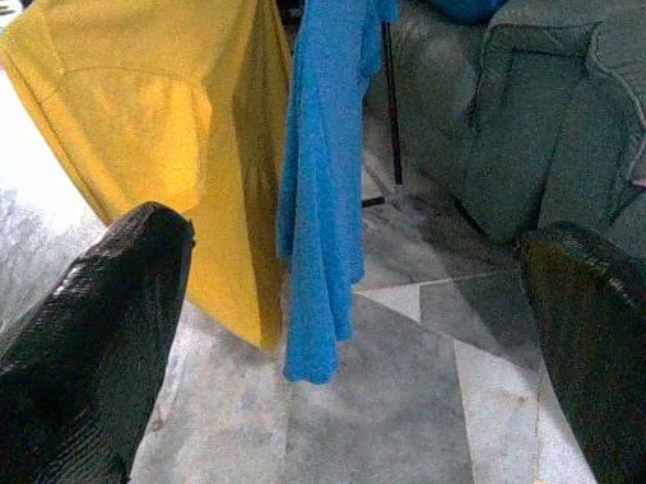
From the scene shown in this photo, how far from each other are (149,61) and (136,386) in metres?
0.469

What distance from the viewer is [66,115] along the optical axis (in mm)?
429

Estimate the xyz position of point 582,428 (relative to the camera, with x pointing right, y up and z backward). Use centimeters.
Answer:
(4.2, -3.0, -8.5)

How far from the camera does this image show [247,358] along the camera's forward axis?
1018mm

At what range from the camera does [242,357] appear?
1.020 metres

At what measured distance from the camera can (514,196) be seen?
1047 millimetres

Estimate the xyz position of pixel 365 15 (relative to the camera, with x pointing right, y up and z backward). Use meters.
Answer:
(0.053, 0.283, -0.636)

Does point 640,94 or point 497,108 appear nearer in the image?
point 640,94

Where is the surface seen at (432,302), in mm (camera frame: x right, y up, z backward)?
(236, -130, -1123)

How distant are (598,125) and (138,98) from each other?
0.663 m

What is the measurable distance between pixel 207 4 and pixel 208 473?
71.5cm

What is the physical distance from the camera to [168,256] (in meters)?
0.085

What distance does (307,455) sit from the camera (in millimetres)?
884

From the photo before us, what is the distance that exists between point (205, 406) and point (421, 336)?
44.1 centimetres

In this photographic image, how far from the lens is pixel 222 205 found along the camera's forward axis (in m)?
0.658

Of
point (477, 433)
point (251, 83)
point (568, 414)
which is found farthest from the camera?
point (477, 433)

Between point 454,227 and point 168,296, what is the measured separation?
125.3cm

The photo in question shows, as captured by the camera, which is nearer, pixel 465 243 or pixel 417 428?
pixel 417 428

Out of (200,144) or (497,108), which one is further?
(497,108)

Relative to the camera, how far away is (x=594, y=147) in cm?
79.9

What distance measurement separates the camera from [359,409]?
946mm

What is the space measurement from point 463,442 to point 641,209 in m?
0.476

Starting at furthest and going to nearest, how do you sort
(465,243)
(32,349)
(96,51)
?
(465,243)
(96,51)
(32,349)
